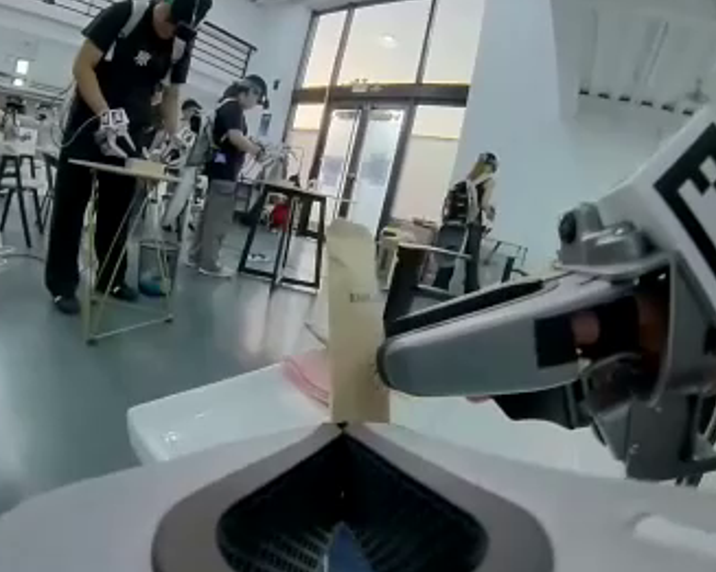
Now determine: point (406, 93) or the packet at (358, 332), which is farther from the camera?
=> point (406, 93)
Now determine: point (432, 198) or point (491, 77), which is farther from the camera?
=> point (432, 198)
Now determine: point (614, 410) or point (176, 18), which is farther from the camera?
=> point (176, 18)
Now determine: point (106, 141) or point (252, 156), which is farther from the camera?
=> point (252, 156)
